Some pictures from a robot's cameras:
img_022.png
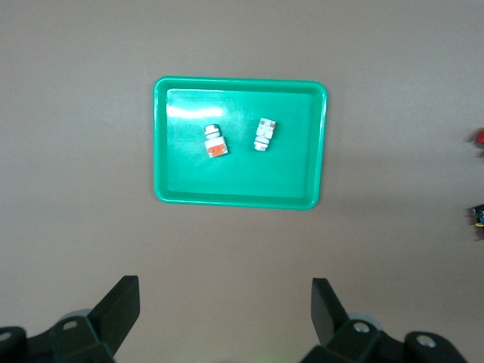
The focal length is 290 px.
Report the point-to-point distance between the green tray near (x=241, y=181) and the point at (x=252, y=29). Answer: 29.9 cm
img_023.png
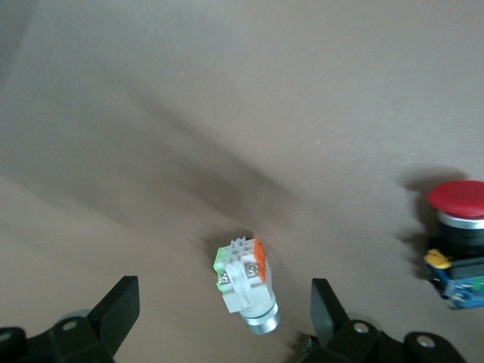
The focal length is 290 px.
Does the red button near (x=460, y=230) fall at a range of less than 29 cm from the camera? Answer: Yes
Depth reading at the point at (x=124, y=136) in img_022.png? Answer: 60.9 cm
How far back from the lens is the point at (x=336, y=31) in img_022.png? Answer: 55.8 cm
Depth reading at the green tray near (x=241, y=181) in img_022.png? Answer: 62.1 cm
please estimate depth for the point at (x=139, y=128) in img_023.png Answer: 19.4 cm
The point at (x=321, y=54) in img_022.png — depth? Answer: 56.6 cm
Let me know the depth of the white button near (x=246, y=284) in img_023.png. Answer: 18.6 cm
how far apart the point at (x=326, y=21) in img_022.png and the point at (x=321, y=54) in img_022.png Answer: 5.9 cm
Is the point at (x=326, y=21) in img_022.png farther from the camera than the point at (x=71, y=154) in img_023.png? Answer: Yes
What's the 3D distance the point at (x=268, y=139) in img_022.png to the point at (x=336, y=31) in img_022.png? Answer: 24.3 cm
